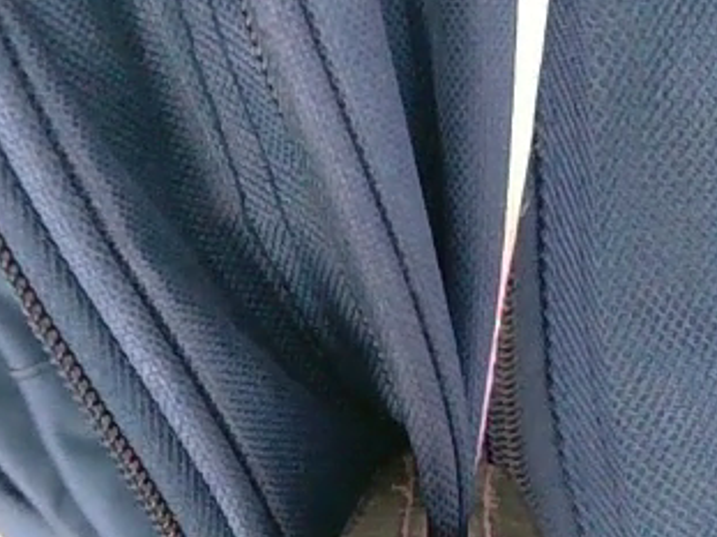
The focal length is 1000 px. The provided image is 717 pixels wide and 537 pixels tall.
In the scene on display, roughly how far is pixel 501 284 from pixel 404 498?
3.4 centimetres

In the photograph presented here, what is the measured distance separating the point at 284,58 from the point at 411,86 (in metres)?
0.018

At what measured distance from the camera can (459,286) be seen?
0.132m

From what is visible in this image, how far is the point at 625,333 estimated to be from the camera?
0.504 ft

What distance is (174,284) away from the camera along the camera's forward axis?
0.436 feet

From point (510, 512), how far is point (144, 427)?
5.1cm

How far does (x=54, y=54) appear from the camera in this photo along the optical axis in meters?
0.129

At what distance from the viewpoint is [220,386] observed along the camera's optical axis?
0.439ft

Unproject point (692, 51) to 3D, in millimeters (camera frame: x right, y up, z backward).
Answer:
(50, 32, -148)

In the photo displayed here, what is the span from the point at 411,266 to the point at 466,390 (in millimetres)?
18

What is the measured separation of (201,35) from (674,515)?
0.343ft

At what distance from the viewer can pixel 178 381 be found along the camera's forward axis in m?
0.132

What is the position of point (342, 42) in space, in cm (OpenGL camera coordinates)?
(-0.1, 2.7, -12.2)

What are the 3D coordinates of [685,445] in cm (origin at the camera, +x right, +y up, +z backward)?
(5.4, -2.9, -15.8)

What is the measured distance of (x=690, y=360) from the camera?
156 millimetres

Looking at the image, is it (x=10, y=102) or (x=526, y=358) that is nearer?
(x=10, y=102)

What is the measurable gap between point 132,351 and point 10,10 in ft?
0.141

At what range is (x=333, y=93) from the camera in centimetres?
12.5

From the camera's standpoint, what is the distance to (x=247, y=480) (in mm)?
135
